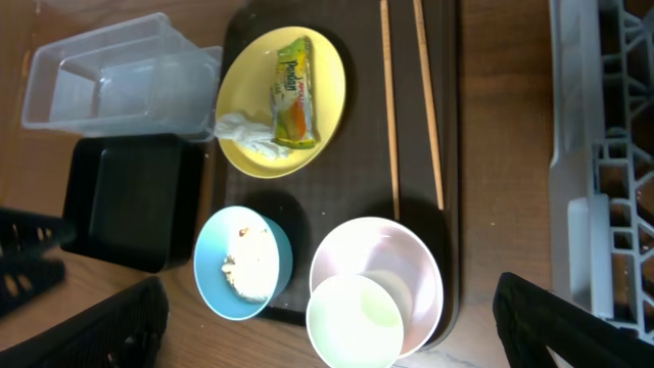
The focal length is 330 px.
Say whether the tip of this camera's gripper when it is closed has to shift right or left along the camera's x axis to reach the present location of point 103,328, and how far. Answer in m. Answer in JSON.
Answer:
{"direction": "left", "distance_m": 0.046}

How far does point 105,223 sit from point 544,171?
0.61 metres

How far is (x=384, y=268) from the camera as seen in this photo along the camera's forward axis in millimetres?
319

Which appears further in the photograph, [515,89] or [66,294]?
[66,294]

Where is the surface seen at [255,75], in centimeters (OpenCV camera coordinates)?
(-8.8, -13.8, 42.7)

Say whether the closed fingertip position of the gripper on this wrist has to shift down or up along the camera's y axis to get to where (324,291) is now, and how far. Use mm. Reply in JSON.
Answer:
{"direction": "down", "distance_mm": 62}

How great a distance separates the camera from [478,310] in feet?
0.93

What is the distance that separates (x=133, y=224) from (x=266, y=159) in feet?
0.87

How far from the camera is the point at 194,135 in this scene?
0.46 meters

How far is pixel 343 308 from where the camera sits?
297 mm

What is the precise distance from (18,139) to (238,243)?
27.04 inches

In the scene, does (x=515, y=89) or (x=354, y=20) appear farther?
(x=354, y=20)

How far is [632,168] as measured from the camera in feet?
0.79

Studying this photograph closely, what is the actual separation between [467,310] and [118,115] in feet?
1.97

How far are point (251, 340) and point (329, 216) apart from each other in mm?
176

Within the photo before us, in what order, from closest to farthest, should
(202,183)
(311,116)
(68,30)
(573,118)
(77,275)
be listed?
(573,118) → (311,116) → (202,183) → (77,275) → (68,30)

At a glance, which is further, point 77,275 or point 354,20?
point 77,275

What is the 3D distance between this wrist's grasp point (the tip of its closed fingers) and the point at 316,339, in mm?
221

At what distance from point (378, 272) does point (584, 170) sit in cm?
18.7

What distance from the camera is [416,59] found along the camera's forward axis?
33.6 cm

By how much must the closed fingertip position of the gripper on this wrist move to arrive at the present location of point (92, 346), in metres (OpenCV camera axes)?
(-0.046, -0.002, -0.029)

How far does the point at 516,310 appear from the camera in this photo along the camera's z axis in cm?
8.5

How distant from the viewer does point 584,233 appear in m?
0.20

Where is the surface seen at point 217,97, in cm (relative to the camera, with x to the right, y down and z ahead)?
(-14.9, -11.8, 46.1)

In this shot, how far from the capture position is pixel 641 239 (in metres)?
0.24

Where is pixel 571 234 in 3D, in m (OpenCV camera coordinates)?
(0.164, 0.034, 0.217)

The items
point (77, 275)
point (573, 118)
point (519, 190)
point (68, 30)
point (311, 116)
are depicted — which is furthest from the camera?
point (68, 30)
